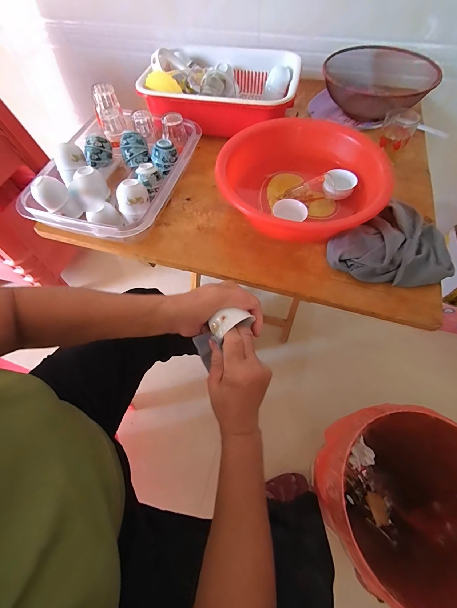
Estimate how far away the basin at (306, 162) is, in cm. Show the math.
Edges: (215, 179), (394, 179)
Physical span ≈ 29.6 cm
Span in the image = 394 - 215 = 179 px
Focal length ≈ 270 px
Depth = focal length * physical span / span in the image = 270 * 29.6 / 179 = 44.6 cm
